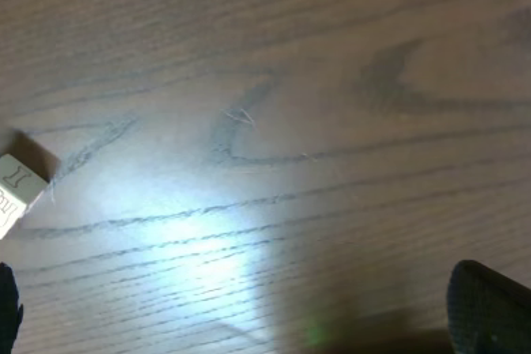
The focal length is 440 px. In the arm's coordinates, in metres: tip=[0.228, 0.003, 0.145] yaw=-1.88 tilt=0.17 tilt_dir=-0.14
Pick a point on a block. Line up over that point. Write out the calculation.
Block: pixel (4, 191)
Where the gripper would land: (235, 124)
Offset right in the image ≈ -0.122 m
Offset up in the image ≈ -0.032 m
Image right, in the arm's axes = (cos(yaw), sin(yaw)) = (cos(-1.88), sin(-1.88)) = (-0.304, -0.953)
Image up, in the arm's axes = (-sin(yaw), cos(yaw)) = (0.953, -0.304)
Move = offset right · image right + offset up · image up = -0.122 · (-0.304, -0.953) + (-0.032) · (0.953, -0.304) = (0.007, 0.126) m
New position = tip + move = (0.228, 0.003) + (0.007, 0.126) = (0.235, 0.129) m
Length of the move = √(0.007² + 0.126²) = 0.126 m
Lined up already (within 0.02 m)? 0.126 ≥ 0.02, so no
